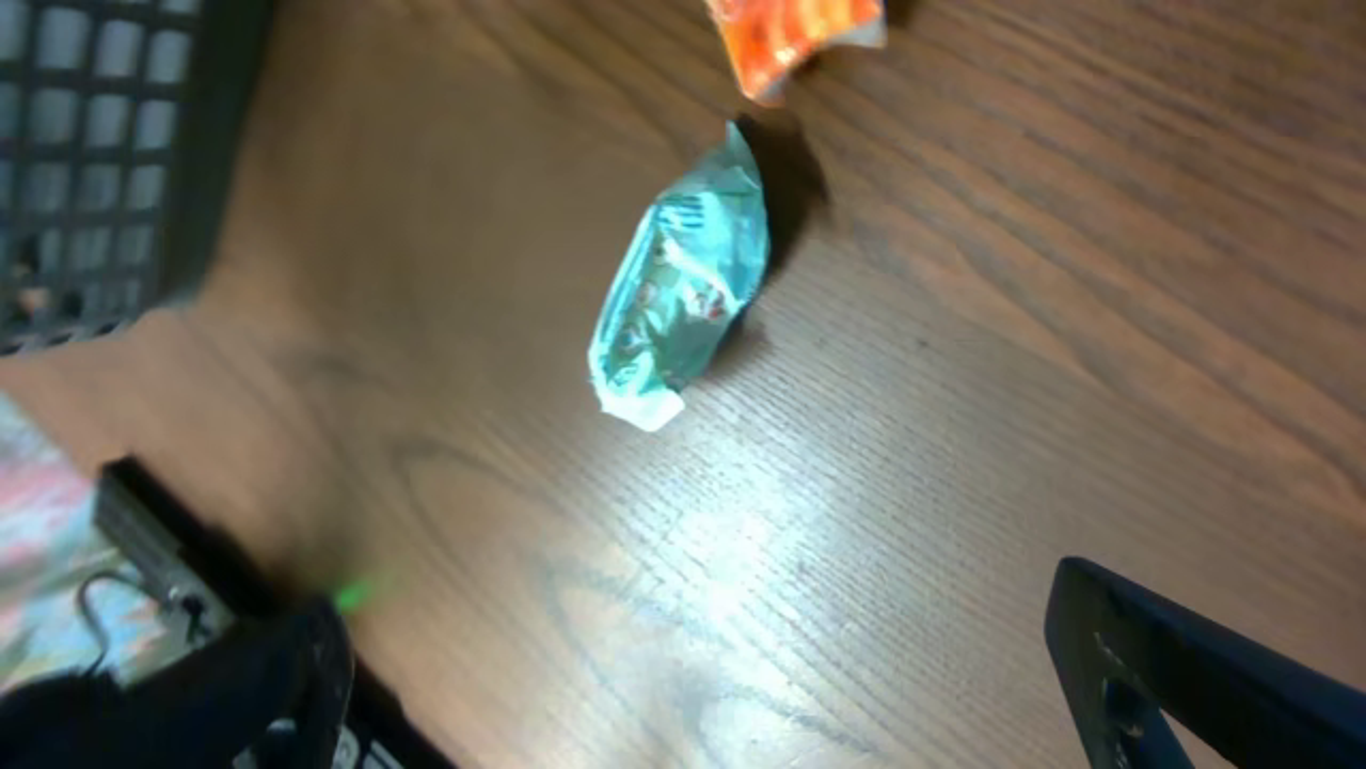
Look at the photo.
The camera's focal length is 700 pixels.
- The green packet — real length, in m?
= 0.107
